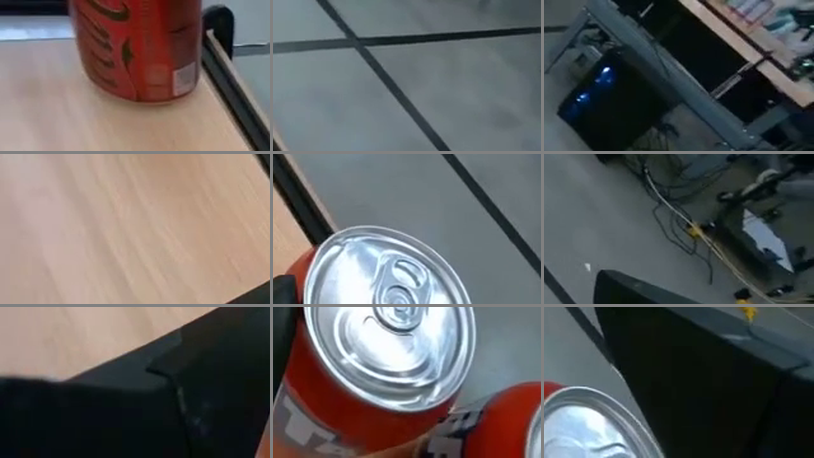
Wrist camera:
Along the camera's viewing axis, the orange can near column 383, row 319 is 11.0 cm out.
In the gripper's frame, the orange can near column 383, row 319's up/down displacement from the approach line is 0.6 cm down.
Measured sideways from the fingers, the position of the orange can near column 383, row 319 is 1.7 cm left.
